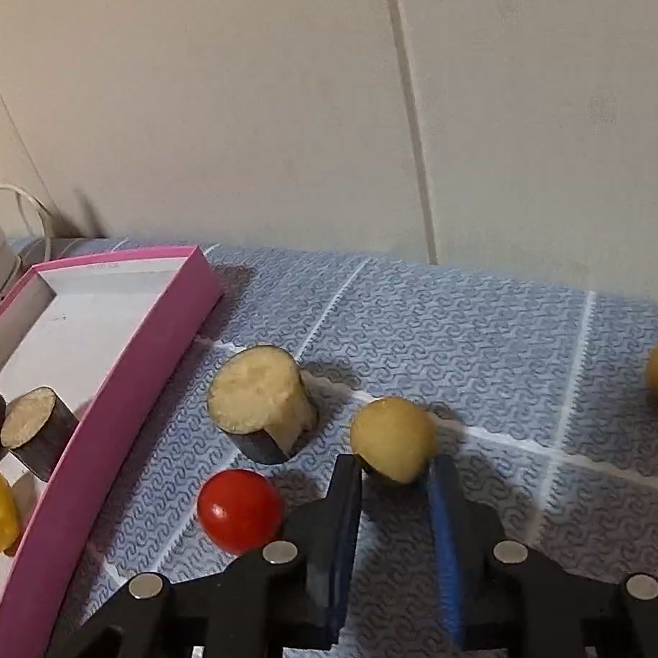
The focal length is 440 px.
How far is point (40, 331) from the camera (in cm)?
23.5
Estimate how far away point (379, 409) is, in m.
0.12
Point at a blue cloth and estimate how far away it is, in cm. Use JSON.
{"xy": [547, 351], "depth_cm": 15.8}
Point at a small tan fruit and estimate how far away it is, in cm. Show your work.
Position in the image: (394, 439)
Opposite edges: (357, 411), (429, 461)
Size in pixels = √((429 - 357)² + (461 - 411)²) = 88 px
Physical size ≈ 2.5 cm
Depth = focal length · physical size / size in pixels = 440 · 2.5 / 88 = 12.5 cm
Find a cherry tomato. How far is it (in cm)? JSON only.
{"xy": [240, 509], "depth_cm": 11.3}
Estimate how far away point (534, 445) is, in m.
0.13
